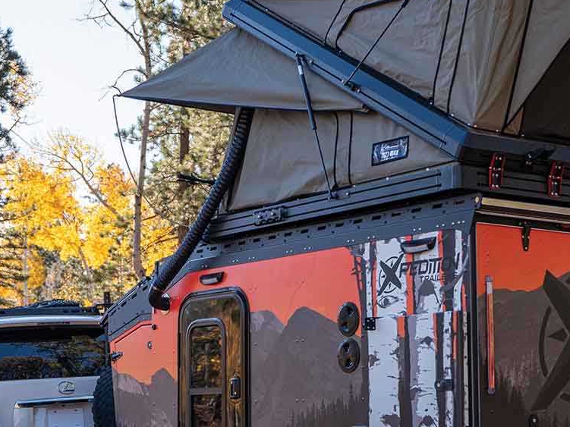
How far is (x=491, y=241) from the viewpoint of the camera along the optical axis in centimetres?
584

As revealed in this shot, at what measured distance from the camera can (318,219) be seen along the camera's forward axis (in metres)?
6.87

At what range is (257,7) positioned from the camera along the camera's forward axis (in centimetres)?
789

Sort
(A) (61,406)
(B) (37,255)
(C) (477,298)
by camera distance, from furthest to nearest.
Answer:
1. (B) (37,255)
2. (A) (61,406)
3. (C) (477,298)

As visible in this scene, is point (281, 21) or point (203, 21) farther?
point (203, 21)

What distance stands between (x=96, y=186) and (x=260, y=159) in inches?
1147

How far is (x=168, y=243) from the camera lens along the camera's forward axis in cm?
3470

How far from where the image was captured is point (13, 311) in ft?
31.5

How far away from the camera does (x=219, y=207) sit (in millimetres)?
7883

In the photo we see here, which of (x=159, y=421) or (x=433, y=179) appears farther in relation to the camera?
(x=159, y=421)

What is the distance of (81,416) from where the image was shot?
30.5ft

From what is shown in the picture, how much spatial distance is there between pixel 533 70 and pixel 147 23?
21.4 m

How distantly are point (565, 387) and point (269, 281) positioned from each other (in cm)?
205

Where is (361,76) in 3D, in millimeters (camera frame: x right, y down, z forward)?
(473, -842, 6706)

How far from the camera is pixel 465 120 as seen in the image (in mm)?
6158

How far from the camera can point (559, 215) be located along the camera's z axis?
621 centimetres

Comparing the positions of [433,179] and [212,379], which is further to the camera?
[212,379]

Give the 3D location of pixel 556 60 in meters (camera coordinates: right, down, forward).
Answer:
(1.59, -0.90, 6.36)

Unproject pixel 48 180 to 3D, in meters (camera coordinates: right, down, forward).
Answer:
(-8.75, -1.23, 40.16)

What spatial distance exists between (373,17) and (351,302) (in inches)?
74.6

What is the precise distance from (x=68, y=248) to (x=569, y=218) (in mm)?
36023

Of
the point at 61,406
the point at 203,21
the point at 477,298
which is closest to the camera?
the point at 477,298

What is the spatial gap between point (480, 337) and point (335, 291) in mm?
1121
